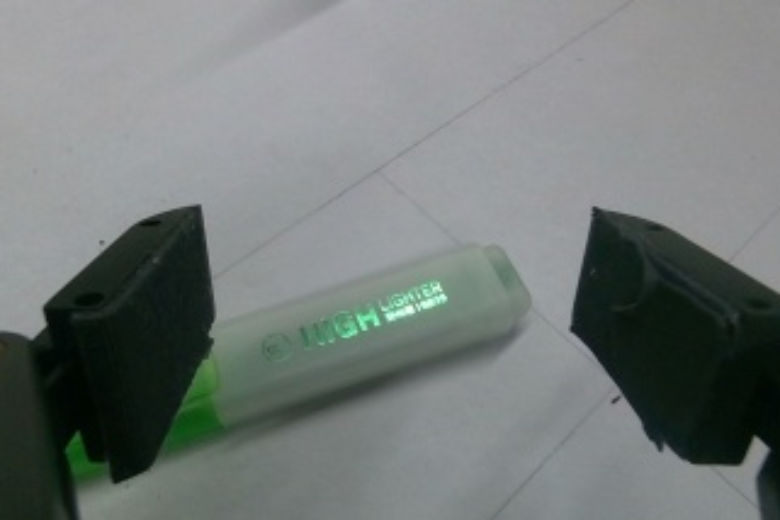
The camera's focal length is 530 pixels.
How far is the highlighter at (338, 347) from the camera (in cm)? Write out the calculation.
Actual size ≈ 2.4 cm
Opposite edges: (320, 293), (352, 385)
Apparent size = √((352 − 320)² + (385 − 293)²) = 97 px
Distance = focal length × actual size / apparent size = 530 × 2.4 / 97 = 13.1 cm
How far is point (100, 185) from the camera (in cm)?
16.1
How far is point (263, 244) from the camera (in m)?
0.15
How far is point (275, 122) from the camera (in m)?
0.17
